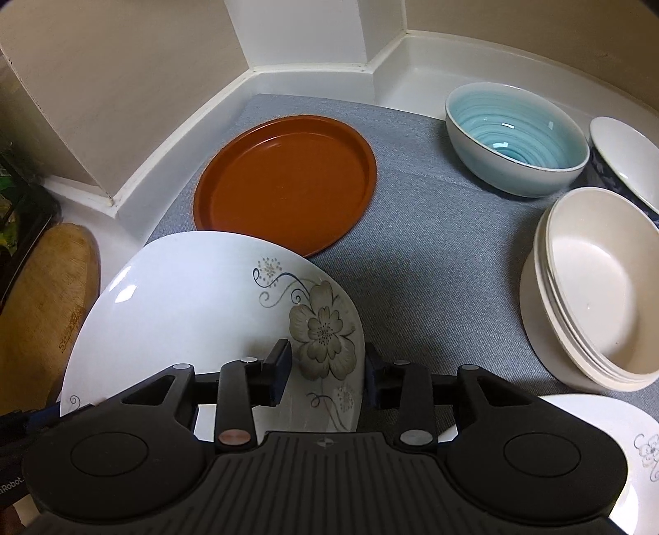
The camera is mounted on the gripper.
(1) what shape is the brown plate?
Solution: round and flat
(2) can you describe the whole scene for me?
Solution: a grey cloth-like mat covers a counter corner, with a brown plate and white floral plates on it. on the right there are some bowls, including a stack of cream ones and a pale blue one. a black two-part gripper reaches in from the bottom, and a wooden board sits at the left edge.
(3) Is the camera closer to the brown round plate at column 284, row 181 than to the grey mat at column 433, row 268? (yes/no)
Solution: no
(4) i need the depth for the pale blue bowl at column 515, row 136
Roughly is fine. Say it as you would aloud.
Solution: two hundred sixteen millimetres
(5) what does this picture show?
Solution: a black gripper in front of plates and bowls laid out on a grey mat in the corner of a counter.
